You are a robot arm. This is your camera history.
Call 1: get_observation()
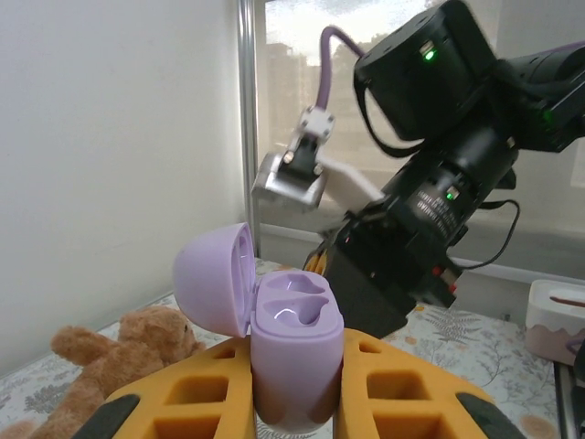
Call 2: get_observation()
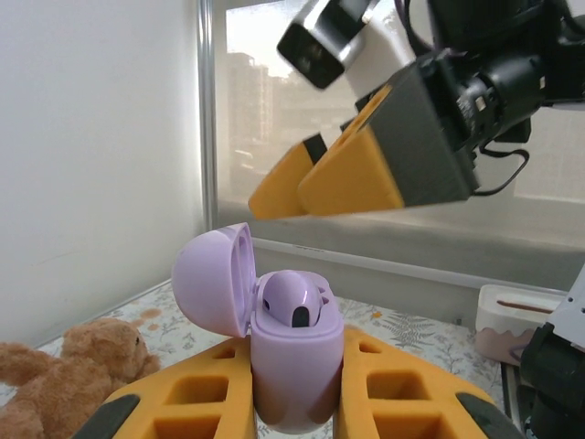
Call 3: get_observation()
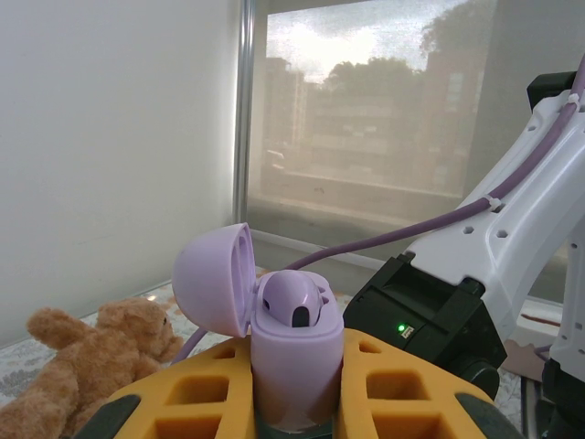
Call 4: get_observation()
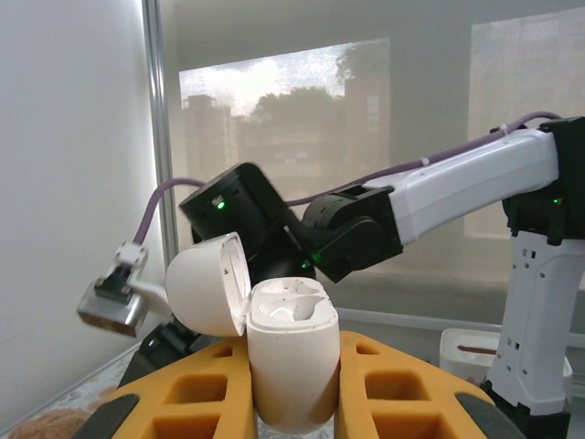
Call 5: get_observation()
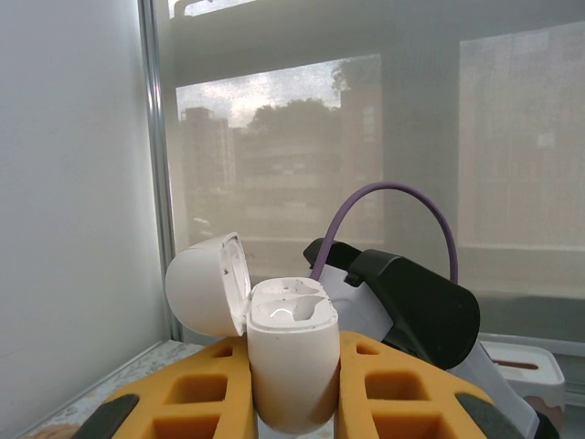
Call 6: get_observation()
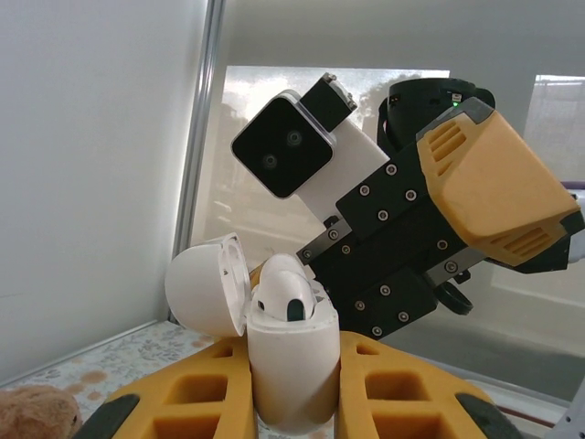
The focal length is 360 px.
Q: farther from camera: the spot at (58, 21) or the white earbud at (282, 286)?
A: The spot at (58, 21).
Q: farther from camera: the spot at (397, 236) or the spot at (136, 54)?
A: The spot at (136, 54).
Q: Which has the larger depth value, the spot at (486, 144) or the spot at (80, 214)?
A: The spot at (80, 214).
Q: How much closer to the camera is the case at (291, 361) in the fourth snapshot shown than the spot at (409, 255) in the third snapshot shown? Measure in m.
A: 0.165 metres.
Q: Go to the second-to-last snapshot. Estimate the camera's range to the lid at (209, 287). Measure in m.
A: About 0.075 metres.
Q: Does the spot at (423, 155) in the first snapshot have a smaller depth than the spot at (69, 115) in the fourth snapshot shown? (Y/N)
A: Y.
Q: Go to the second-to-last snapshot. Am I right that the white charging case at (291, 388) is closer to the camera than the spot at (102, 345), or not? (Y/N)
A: Y.
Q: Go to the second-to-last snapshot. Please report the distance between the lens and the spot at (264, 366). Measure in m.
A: About 0.071 metres.
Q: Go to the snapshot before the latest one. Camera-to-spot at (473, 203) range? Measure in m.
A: About 0.757 metres.
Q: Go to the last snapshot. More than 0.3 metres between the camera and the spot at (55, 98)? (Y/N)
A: Y.
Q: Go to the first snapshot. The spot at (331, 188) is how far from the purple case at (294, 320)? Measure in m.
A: About 0.156 metres.
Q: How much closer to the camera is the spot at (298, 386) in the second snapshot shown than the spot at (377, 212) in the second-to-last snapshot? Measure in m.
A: 0.759 metres.
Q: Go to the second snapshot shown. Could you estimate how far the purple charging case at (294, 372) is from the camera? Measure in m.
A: About 0.069 metres.
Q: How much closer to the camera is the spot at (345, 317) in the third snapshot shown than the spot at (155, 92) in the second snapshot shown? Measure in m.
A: 0.600 metres.
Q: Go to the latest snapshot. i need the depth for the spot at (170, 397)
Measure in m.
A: About 0.065 metres.
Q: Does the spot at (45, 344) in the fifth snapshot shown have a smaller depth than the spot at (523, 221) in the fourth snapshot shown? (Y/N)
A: N.
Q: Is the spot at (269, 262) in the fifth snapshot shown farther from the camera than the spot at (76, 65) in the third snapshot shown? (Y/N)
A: Y.
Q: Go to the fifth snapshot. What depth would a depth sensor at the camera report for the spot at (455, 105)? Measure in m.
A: About 0.743 metres.
